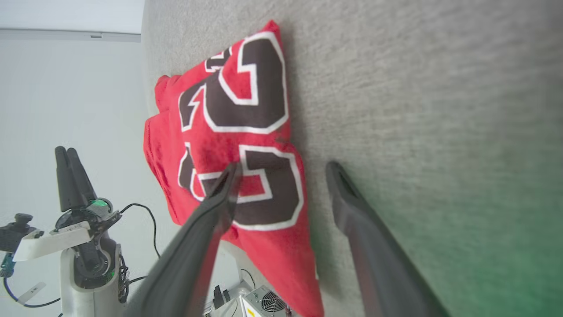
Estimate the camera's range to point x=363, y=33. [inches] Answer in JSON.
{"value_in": 2.7}
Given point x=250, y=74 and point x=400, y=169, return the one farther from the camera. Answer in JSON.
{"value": "point x=250, y=74"}
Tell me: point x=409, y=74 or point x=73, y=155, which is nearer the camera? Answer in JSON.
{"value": "point x=409, y=74"}
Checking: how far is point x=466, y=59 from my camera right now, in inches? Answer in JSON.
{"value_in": 2.0}
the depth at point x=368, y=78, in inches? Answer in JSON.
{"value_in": 2.8}
